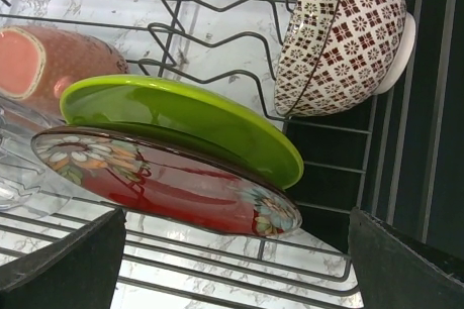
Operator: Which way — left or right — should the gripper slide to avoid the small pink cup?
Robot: right
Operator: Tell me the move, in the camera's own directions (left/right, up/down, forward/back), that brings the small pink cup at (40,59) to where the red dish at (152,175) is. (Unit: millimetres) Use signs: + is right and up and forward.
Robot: (+67, -71, +6)
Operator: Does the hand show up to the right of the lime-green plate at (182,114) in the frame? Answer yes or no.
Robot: Yes.
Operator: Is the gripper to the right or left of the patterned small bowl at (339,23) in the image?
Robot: left
